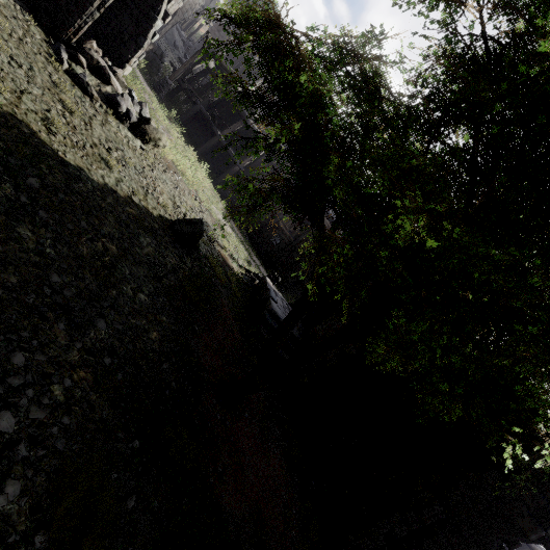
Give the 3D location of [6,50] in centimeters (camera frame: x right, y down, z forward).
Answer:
(-619, -516, 740)

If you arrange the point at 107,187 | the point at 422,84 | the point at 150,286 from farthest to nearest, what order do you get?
the point at 107,187, the point at 150,286, the point at 422,84

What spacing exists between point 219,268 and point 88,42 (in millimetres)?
9044

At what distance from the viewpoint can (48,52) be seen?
931 centimetres

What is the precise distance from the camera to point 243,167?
1004 inches

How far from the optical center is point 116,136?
1070 centimetres

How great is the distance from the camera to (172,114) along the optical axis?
1953cm

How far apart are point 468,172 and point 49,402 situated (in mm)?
7682

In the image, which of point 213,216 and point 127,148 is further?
point 213,216

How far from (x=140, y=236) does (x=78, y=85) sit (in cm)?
553

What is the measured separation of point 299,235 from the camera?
27.6 metres

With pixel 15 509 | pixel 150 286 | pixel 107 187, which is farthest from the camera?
pixel 107 187

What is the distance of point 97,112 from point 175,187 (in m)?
3.97

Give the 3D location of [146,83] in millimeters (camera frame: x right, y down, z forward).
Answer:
(-7454, -10945, 18949)

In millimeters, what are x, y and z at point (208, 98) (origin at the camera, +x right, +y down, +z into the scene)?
(-4527, -11779, 22347)

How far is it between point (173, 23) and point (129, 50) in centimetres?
2052

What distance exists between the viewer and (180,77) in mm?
22164

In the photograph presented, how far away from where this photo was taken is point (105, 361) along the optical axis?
206 inches

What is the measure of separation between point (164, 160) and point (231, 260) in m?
5.31

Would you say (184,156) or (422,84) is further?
(184,156)

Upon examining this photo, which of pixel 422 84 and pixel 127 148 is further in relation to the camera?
pixel 127 148

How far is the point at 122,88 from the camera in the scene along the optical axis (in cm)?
1174

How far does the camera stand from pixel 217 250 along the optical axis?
14.6m
